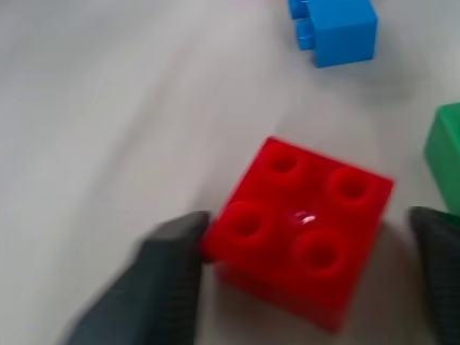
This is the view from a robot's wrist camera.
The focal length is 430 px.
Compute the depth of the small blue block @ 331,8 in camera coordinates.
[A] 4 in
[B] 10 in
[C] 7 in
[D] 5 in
D
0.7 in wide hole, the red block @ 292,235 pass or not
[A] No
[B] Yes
A
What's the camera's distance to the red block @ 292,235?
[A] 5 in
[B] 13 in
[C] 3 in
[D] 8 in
C
